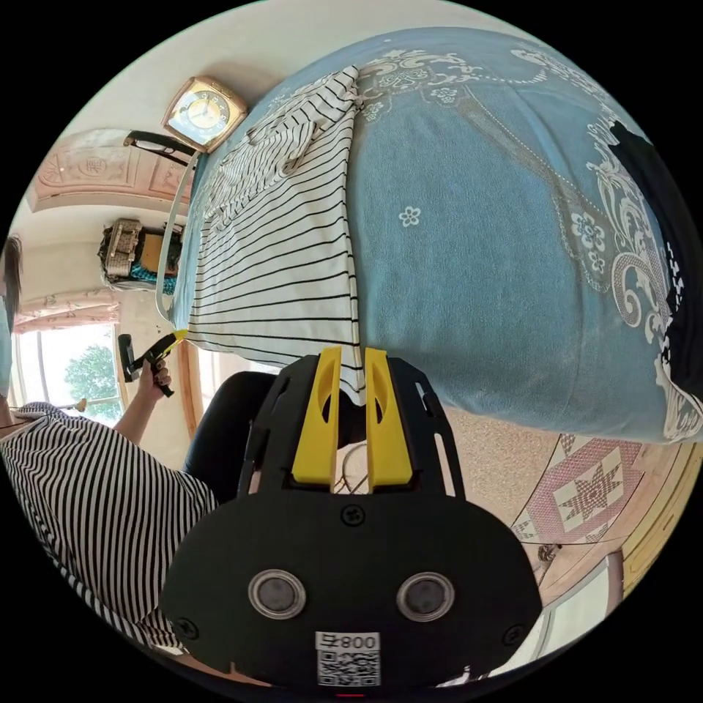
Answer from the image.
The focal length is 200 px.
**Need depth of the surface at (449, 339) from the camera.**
15.0 centimeters

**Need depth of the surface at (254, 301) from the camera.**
28.8 centimeters

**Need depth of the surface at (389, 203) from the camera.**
17.0 centimeters

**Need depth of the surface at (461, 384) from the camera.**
15.0 centimeters

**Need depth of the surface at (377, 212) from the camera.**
17.8 centimeters

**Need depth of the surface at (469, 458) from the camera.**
61.7 centimeters

